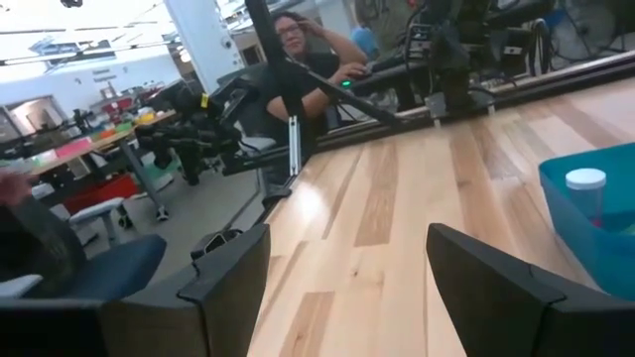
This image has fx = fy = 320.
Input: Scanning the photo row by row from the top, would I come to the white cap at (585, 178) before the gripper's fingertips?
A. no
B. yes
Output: B
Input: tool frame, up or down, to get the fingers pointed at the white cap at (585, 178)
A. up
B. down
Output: B
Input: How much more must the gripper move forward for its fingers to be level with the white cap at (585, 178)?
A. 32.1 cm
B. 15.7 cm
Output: B
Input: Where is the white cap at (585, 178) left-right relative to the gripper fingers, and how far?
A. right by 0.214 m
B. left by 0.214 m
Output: A
